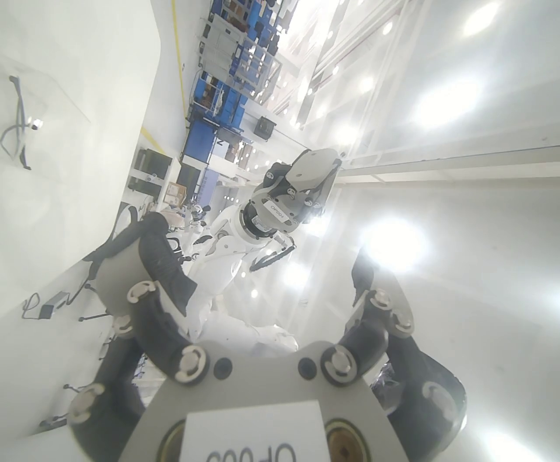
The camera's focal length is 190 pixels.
- estimated depth of the spot at pixel (376,152): 5.4 meters
- which nearer the spot at pixel (393,143) or the spot at pixel (240,298): the spot at pixel (393,143)
- the spot at pixel (417,187) z-depth: 4.5 meters
- the spot at pixel (300,109) depth estimate: 6.6 meters
- camera-to-spot at pixel (111,150) distance: 0.5 meters
- the spot at pixel (192,117) distance from viewpoint: 5.4 meters
- est. distance the spot at pixel (111,150) to the spot at pixel (240,298): 6.8 meters
